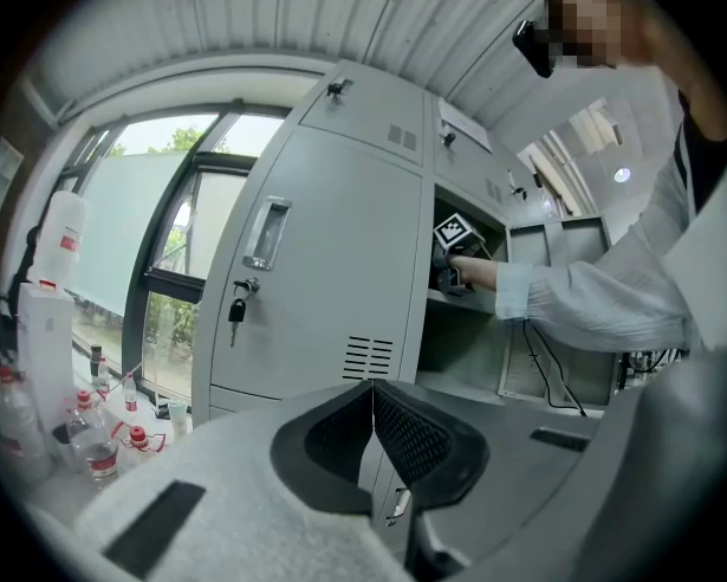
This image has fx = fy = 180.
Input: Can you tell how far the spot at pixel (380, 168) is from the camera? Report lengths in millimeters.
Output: 288 mm
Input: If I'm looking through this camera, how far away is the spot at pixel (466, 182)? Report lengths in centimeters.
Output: 35.8 cm
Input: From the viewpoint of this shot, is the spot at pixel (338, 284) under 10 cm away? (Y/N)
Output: N
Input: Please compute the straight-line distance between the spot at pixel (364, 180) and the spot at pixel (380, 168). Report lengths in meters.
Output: 0.047 m
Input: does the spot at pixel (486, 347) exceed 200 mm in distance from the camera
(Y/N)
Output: Y
